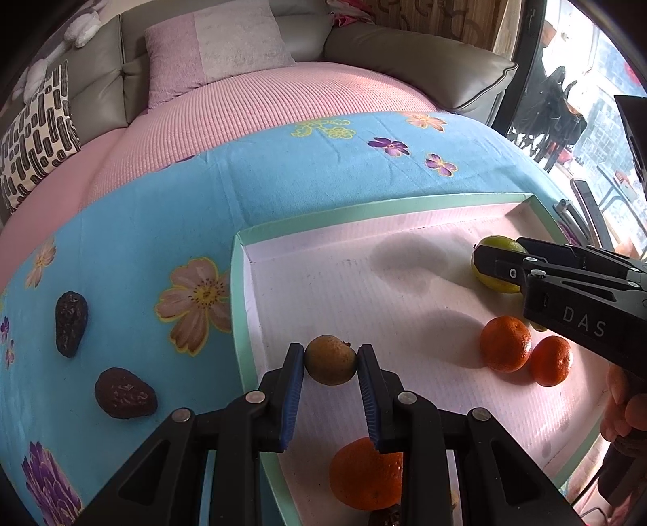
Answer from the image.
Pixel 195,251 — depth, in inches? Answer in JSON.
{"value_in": 6.9}
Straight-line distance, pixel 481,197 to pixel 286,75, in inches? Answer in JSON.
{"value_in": 20.0}
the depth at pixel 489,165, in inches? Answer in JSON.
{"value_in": 10.0}
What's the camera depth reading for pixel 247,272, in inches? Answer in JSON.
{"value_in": 5.9}
